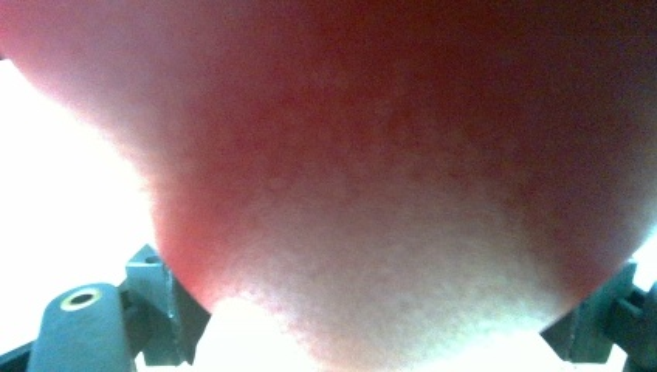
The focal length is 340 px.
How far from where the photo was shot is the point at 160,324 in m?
0.071

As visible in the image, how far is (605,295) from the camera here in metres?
0.066

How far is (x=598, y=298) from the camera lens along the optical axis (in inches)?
2.62

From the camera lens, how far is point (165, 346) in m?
0.073

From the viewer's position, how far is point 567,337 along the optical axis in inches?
2.85
